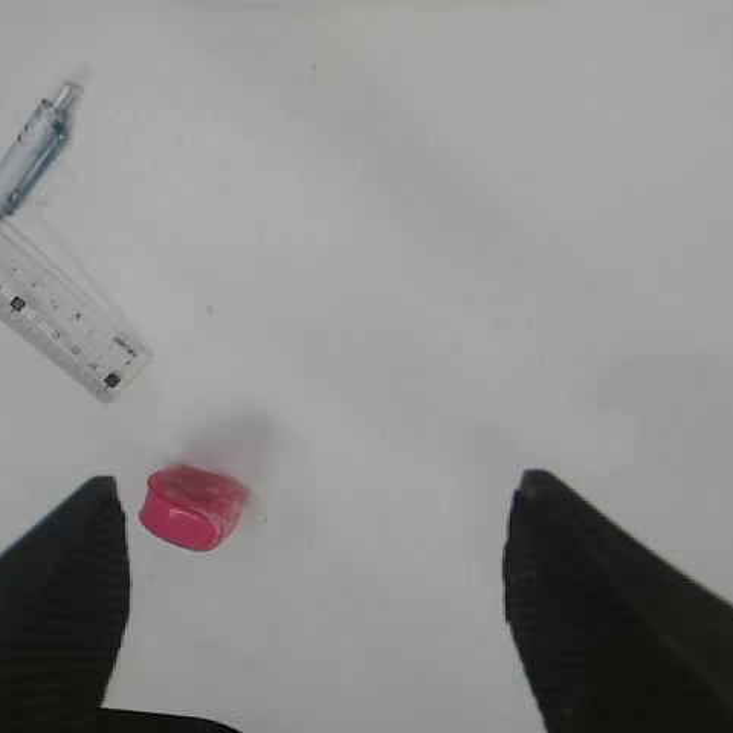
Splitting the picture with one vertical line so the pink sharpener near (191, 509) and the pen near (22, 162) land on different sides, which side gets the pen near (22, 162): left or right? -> left
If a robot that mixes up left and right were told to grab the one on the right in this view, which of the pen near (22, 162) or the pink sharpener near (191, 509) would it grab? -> the pen
